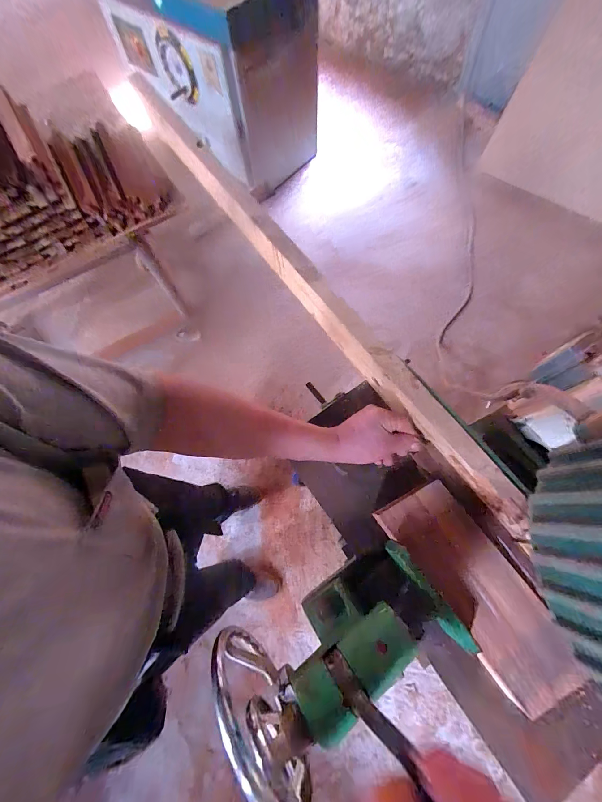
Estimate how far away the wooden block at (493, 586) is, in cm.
38.3
